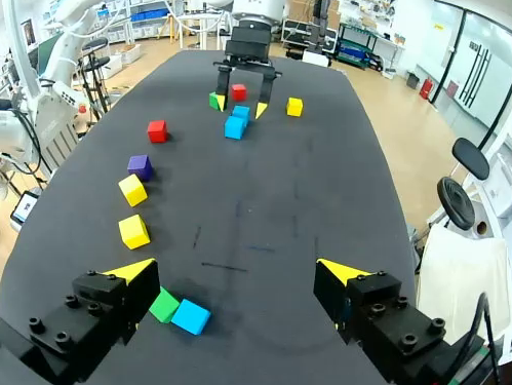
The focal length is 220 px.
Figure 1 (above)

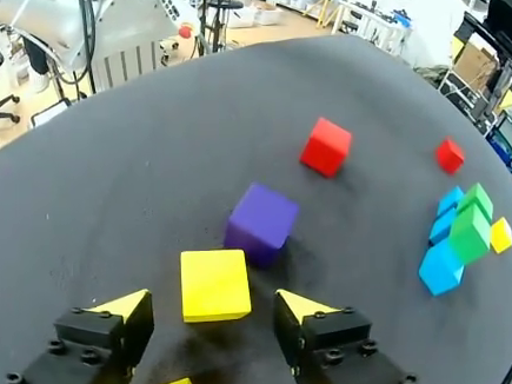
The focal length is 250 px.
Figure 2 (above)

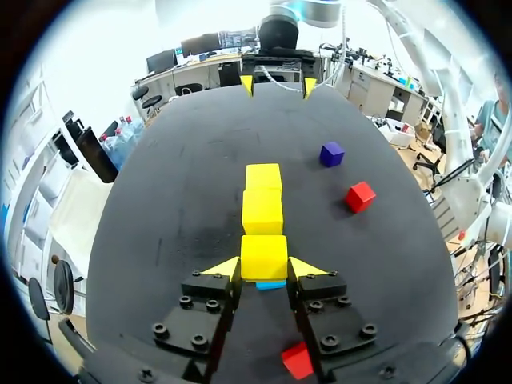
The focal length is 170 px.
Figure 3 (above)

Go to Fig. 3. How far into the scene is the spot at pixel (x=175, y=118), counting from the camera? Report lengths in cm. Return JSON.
{"value_cm": 42.8}
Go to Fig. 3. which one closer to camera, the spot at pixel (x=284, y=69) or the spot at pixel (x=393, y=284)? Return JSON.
{"value": "spot at pixel (x=393, y=284)"}
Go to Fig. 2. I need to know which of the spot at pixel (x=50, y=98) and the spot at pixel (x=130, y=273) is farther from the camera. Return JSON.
{"value": "spot at pixel (x=50, y=98)"}
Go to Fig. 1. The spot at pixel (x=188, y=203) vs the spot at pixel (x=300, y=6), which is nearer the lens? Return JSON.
{"value": "spot at pixel (x=188, y=203)"}
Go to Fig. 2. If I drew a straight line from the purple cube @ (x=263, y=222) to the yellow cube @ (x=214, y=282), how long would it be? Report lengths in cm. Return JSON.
{"value_cm": 4.0}
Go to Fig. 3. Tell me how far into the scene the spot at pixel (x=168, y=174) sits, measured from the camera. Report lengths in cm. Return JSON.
{"value_cm": 28.0}
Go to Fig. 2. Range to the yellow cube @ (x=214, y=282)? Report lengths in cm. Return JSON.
{"value_cm": 10.4}
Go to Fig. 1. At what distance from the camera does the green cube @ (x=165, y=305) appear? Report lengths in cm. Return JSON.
{"value_cm": 19.1}
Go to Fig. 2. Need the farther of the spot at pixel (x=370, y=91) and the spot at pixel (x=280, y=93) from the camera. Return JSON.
{"value": "spot at pixel (x=370, y=91)"}
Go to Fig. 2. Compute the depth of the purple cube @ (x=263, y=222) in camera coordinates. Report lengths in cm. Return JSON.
{"value_cm": 12.8}
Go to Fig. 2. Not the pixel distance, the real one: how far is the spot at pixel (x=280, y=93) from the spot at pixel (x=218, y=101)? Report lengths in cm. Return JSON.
{"value_cm": 7.5}
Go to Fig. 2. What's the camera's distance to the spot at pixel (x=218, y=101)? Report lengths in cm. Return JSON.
{"value_cm": 23.1}
